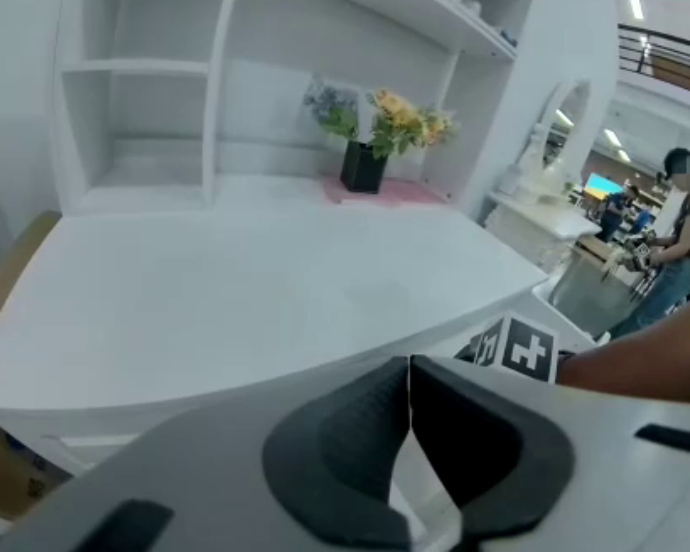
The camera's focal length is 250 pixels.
Is it pixel (409,230) or pixel (373,350) that's farther from the camera? Answer: Pixel (409,230) is the more distant one.
Give the depth of pixel (540,333) relative to the camera. Answer: Around 202 mm.
am i right that pixel (500,294) is further from camera than pixel (545,225)
Write 1 for yes and 0 for no. Answer: 0
If I'm looking through this camera, how far away is pixel (400,331)? Answer: 329 mm, roughly.
In the actual world, pixel (409,230) is how far from pixel (400,331)? Answer: It's about 313 mm.
depth of pixel (625,132) Answer: That's 2070 mm.
